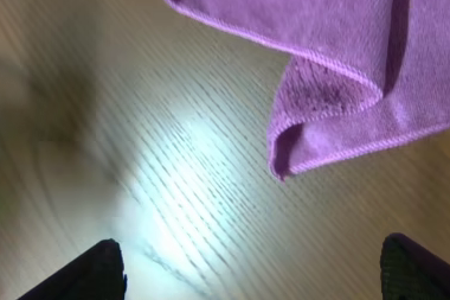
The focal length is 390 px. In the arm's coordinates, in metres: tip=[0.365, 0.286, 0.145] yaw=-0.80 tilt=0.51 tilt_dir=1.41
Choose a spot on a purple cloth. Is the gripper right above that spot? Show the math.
Purple cloth: at (411, 6)
Spot straight below the gripper: (323, 174)
Offset right in the picture ≈ 0.049 m
Offset up in the picture ≈ 0.098 m
Picture right, in the arm's axes = (cos(yaw), sin(yaw)) = (cos(-0.80), sin(-0.80)) = (0.697, -0.717)
Picture up, in the arm's axes = (-sin(yaw), cos(yaw)) = (0.717, 0.697)
Move = offset right × picture right + offset up × picture up = 0.049 × (0.697, -0.717) + 0.098 × (0.717, 0.697) = (0.104, 0.033) m
Target = tip + move = (0.365, 0.286) + (0.104, 0.033) = (0.469, 0.319) m
Length of the move = √(0.104² + 0.033²) = 0.109 m
Lined up (within 0.02 m)? 0.109 ≥ 0.02, so no
